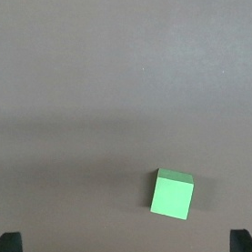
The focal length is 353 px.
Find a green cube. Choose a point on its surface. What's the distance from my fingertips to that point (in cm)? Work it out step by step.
Where the fingertips would meet: at (127, 235), depth ≈ 16.4 cm
Green cube: at (171, 194), depth ≈ 56.7 cm
Ahead = object depth - fingertip depth = 56.7 - 16.4 = 40.3 cm
Right of the fingertips ≈ 4.5 cm
Down from the fingertips ≈ 8.1 cm
Straight-line distance = √(ahead² + right² + down²) = √(40.3² + 4.5² + 8.1²) = 41.4 cm
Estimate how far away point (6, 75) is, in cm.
61.0
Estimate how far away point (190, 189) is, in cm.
56.4
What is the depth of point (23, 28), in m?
0.60
